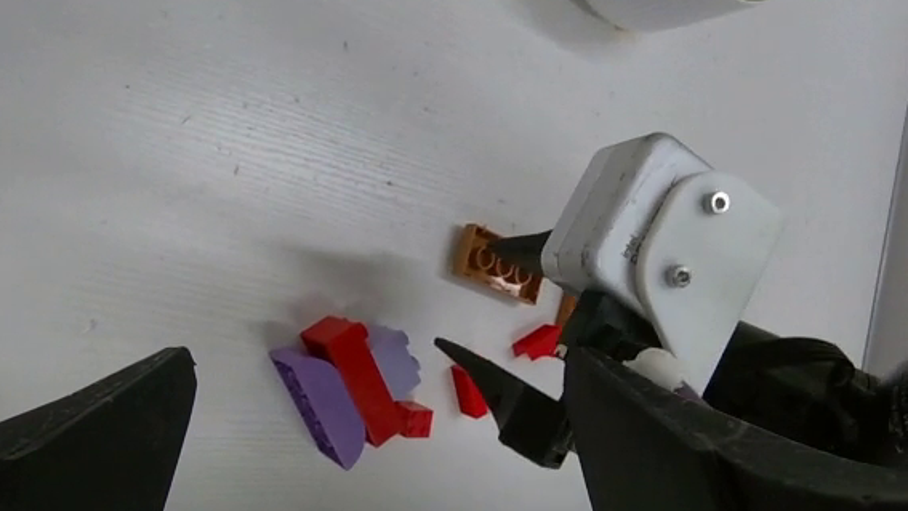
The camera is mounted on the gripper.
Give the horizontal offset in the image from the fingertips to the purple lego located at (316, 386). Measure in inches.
Left by 1.3 in
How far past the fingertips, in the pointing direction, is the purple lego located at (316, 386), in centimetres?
7.0 cm
